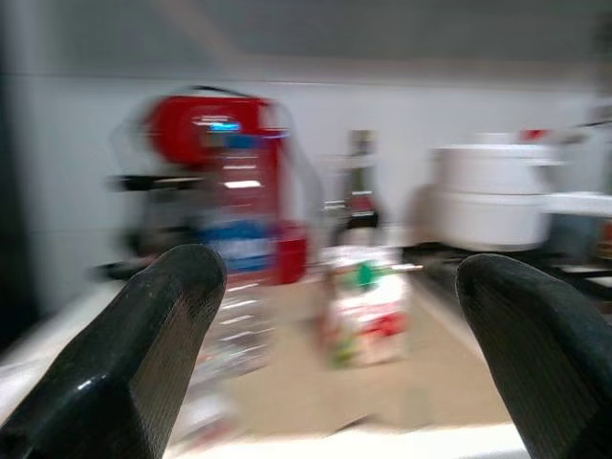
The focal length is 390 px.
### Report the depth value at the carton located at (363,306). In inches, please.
Its depth is about 14 inches.

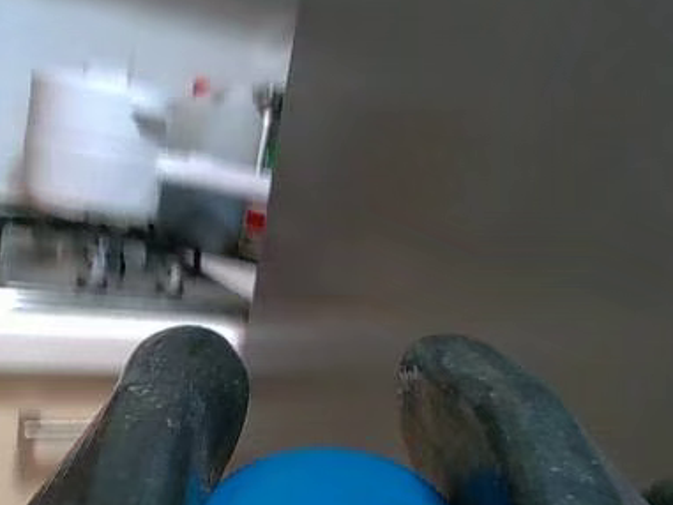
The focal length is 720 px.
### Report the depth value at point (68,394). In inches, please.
Its depth is about 23 inches.

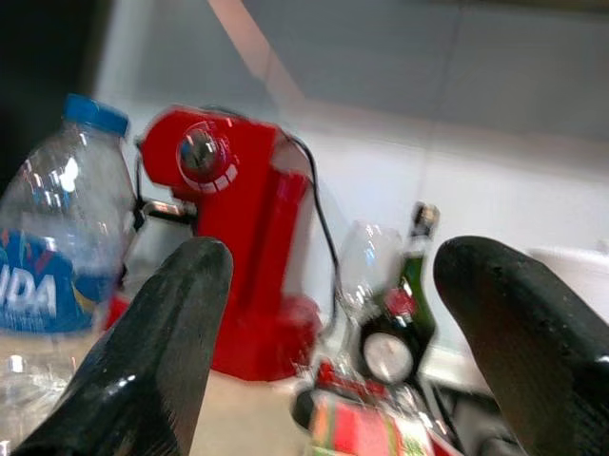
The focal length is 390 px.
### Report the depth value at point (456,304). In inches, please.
Its depth is about 4 inches.

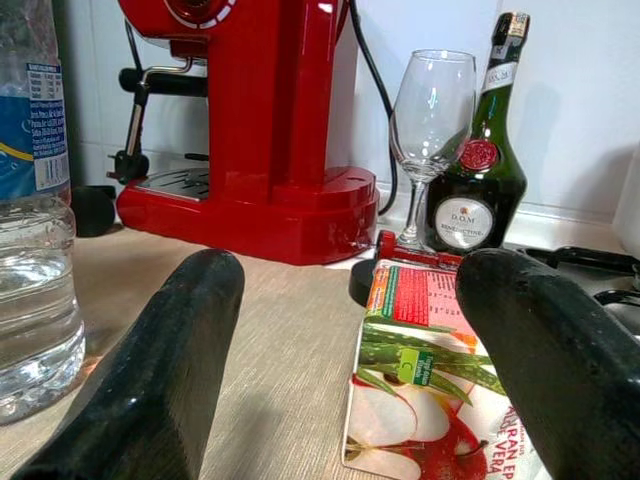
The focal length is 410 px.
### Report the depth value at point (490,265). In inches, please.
Its depth is about 4 inches.

